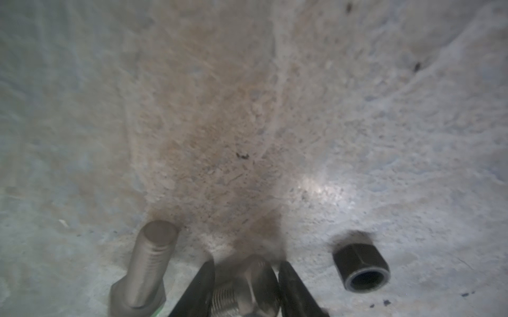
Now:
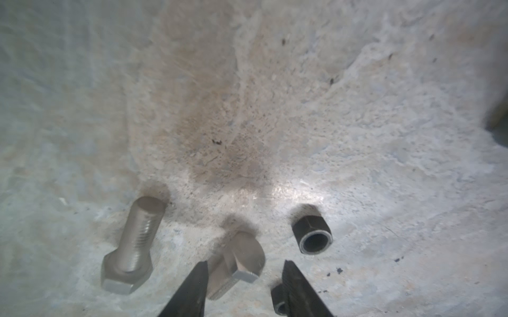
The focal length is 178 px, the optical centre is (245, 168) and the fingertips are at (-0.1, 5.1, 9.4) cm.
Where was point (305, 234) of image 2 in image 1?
[355, 271]
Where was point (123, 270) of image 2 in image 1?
[131, 305]
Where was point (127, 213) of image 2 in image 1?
[135, 236]
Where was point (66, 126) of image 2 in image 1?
[55, 140]
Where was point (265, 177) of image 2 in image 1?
[304, 199]
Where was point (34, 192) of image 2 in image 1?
[31, 213]
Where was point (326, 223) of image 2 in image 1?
[379, 253]
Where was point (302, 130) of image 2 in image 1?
[362, 139]
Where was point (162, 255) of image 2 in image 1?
[177, 279]
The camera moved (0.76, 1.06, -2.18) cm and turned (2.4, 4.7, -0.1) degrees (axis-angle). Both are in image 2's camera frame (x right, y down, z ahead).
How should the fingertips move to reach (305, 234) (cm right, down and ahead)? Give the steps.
Same point in image 1: (355, 271)
Lens distortion: small
Corrected for the turn = (355, 271) rotated by (-2.4, -4.7, 0.1) degrees = (338, 276)
Disparity in y = 276 - 234 = 42 px
Pixels from centre = 276 - 168 = 108 px
Depth = (focal length · move down - pixels from centre · move ahead) / disparity = (178 · 1.06 - 108 · (-2.18)) / 42 = (188.68 - (-235.44)) / 42 = 424.12 / 42 = 10.1 cm
Right of the camera ≈ 3.5 cm
Down from the camera ≈ 3.5 cm
From the fingertips = (right, down, depth) - fingertips = (3.5, 3.5, 10.1) - (-0.1, 5.1, 9.4) = (3.6, -1.6, 0.7) cm
Between the fingers? maybe
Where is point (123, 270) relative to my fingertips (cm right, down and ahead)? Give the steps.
Same point in image 1: (131, 305)
Lens distortion: small
Corrected for the turn = (131, 305) rotated by (-2.4, -4.7, 0.1) degrees = (104, 326)
Disparity in y = 326 - 270 = 56 px
Pixels from centre = 326 - 168 = 158 px
Depth = (focal length · move down - pixels from centre · move ahead) / disparity = (178 · 1.06 - 158 · (-2.18)) / 56 = (188.68 - (-344.44)) / 56 = 533.12 / 56 = 9.5 cm
Right of the camera ≈ -6.5 cm
Down from the camera ≈ 5.1 cm
From the fingertips = (right, down, depth) - fingertips = (-6.5, 5.1, 9.5) - (-0.1, 5.1, 9.4) = (-6.4, 0.0, 0.1) cm
Between the fingers? no
